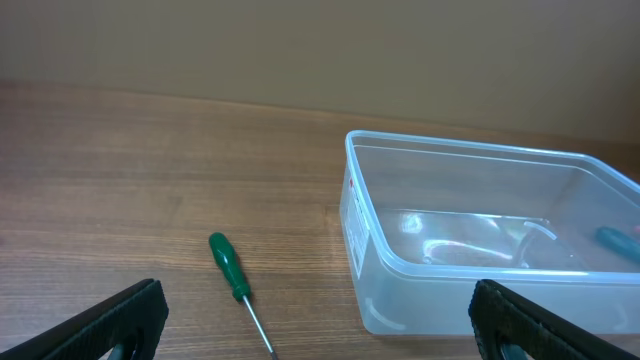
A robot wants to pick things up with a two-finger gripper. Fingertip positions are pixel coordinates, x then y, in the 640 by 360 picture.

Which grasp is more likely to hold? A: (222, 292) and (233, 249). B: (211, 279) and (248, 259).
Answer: B

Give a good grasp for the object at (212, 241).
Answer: [[207, 277], [249, 263]]

